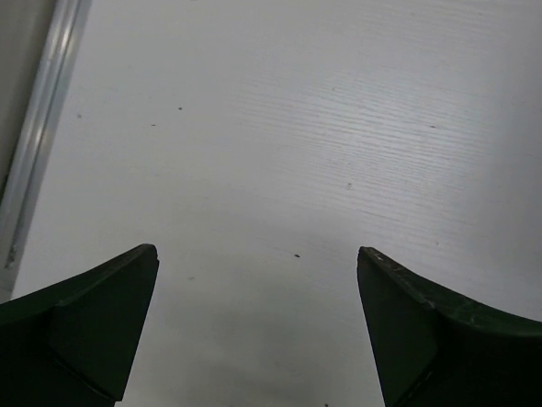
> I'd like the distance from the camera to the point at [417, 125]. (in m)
The depth is 0.267 metres.
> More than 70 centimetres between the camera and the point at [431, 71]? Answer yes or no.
no
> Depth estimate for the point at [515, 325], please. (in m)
I'd say 0.068 metres.
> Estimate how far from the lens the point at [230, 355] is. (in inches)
Approximately 10.8 inches.
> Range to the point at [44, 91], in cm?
About 32.1 centimetres from the camera.
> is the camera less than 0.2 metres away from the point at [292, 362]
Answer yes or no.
no
